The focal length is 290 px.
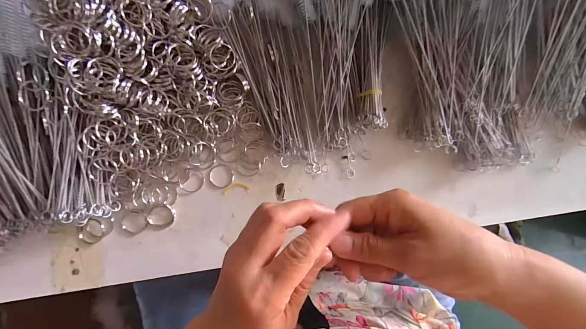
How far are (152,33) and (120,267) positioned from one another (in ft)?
0.73

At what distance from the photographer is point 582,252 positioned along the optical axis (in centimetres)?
108.0

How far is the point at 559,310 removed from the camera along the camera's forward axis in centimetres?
18.4

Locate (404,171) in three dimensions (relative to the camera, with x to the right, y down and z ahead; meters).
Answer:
(0.123, 0.008, 0.312)

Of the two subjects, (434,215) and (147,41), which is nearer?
(434,215)

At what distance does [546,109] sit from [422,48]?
16.2cm

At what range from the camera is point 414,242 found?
181 mm

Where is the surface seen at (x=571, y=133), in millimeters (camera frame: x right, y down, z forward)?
(310, -34, 317)

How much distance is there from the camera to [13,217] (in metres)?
0.25

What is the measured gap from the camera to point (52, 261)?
0.27 metres

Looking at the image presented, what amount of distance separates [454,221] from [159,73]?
0.28 meters

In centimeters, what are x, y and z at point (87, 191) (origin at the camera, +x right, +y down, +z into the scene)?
(-18.4, 2.4, 25.5)

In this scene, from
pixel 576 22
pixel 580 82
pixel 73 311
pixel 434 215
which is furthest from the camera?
pixel 73 311

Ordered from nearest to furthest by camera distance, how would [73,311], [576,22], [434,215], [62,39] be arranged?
[434,215] → [62,39] → [576,22] → [73,311]

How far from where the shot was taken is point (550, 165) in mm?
323

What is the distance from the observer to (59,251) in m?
0.27

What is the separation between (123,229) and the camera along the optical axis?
0.28 m

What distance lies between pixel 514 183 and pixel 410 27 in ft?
0.71

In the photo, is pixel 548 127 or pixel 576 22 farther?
pixel 548 127

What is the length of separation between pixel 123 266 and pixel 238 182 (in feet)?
0.44

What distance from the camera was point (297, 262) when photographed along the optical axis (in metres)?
0.17

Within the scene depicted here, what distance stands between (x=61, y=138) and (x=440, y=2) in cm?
36.0
